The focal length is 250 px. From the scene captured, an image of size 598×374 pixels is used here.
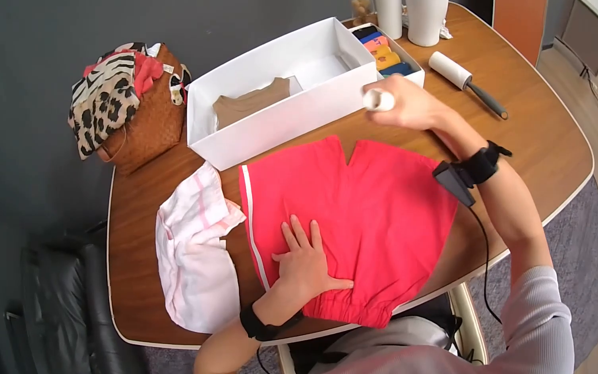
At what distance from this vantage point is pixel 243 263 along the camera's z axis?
0.418 meters

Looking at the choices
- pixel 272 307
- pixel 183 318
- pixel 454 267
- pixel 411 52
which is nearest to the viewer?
pixel 272 307

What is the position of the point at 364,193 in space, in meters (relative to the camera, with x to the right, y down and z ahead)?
(0.109, 0.013, 0.398)

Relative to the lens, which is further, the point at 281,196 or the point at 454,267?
the point at 281,196

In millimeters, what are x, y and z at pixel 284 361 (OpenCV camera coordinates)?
(-39, 447, 507)

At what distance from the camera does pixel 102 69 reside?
39.1cm

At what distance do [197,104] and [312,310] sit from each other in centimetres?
47.4

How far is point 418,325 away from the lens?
14.02 inches

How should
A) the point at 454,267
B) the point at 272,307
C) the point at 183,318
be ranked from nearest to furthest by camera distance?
the point at 272,307 < the point at 454,267 < the point at 183,318

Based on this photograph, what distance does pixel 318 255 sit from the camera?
0.350 m

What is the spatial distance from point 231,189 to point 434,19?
0.612 metres

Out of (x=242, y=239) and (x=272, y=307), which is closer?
(x=272, y=307)

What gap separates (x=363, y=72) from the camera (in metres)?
0.379

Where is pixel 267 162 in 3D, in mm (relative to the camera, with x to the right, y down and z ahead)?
(-61, -48, 470)

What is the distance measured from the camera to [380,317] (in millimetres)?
310

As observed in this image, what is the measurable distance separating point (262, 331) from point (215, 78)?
53.1cm

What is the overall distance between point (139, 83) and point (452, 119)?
0.592 m

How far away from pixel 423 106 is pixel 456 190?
0.388 ft

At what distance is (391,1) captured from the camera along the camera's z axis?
41.8 centimetres

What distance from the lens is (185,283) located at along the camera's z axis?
389mm

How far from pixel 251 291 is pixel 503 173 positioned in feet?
1.360

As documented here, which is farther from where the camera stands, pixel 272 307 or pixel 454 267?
pixel 454 267

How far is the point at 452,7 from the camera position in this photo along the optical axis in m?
0.528
